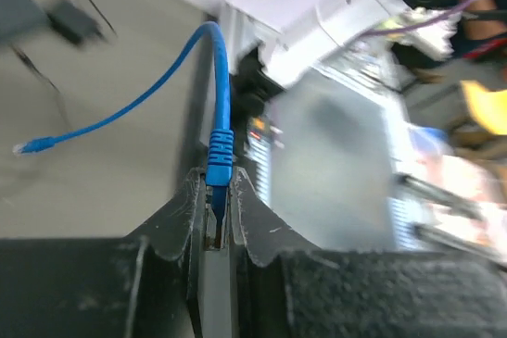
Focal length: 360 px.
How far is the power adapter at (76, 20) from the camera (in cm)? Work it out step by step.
True size ≈ 5.3 cm
Opposite edges: (64, 38), (83, 11)
Size in the image = √((83 − 64)² + (38 − 11)²) = 33 px
Depth = focal length × true size / size in the image = 360 × 5.3 / 33 = 57.8 cm
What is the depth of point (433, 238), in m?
0.759
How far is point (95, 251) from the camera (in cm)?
3.4
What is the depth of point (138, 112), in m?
0.567
